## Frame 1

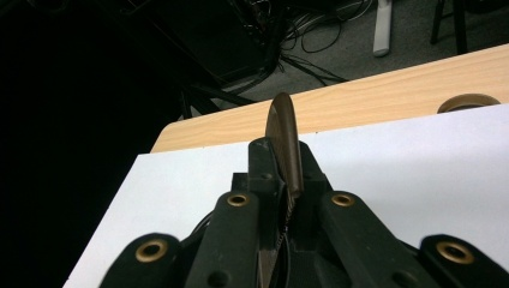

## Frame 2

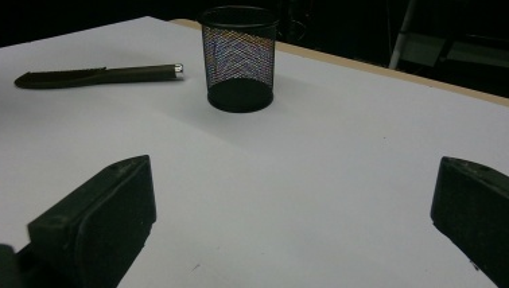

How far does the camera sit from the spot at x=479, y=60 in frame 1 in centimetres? 28.0
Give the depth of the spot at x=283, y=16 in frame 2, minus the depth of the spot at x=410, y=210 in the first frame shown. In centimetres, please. 157.9
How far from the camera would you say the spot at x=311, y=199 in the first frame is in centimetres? 8.1
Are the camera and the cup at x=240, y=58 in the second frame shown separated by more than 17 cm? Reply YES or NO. YES
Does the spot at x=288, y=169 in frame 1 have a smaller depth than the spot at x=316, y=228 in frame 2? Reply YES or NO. YES
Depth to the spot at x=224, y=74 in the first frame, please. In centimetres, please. 170.1
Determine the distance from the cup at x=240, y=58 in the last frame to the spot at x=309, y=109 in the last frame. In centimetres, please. 10.3
